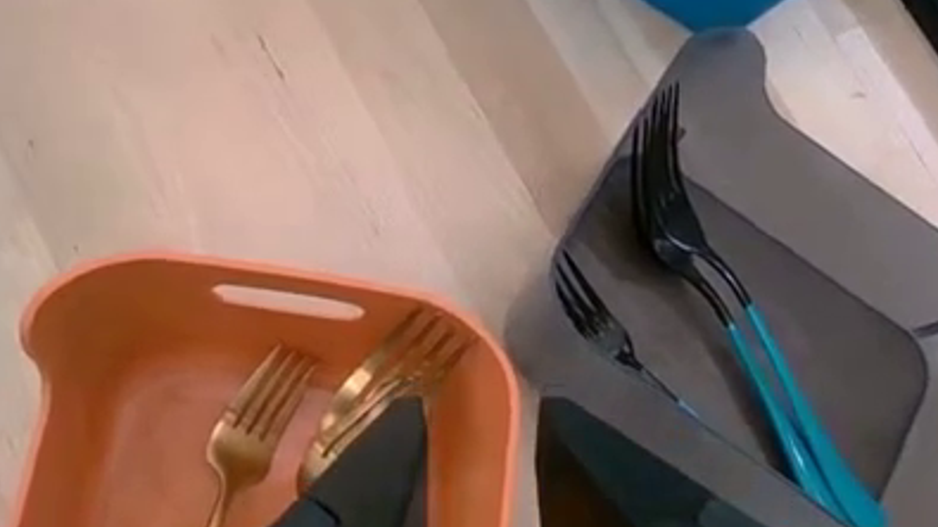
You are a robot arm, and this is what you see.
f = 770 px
[request] Which of the gold fork near 257,416 or the blue-handled fork near 668,226 would a wiper moving downward from the image's top border reach sooner?
[reply] The blue-handled fork
[request] Would someone who claims the blue-handled fork near 668,226 lies left of the image centre be mistaken?
[reply] Yes
[request] If the picture were gradually cropped from its right side, which of the blue-handled fork near 668,226 or the gold fork near 257,416 would survive longer?
[reply] The gold fork
[request] If I add a logo on one half, which half makes it overlap the part of the orange bin near 153,328, left or right?
[reply] Left
